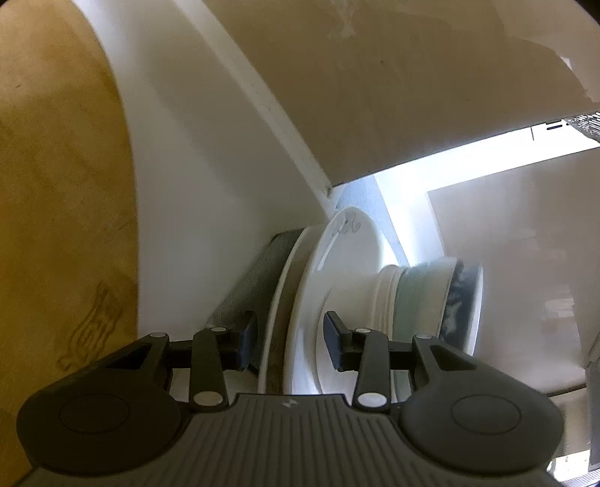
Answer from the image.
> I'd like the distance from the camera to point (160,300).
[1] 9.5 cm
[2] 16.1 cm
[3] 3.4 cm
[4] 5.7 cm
2
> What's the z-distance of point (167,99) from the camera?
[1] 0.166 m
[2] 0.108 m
1
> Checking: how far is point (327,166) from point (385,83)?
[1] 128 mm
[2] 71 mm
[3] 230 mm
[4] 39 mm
2
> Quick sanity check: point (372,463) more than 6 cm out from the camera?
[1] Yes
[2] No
2
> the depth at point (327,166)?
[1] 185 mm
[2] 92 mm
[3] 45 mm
1
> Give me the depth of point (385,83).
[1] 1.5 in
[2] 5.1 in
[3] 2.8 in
2
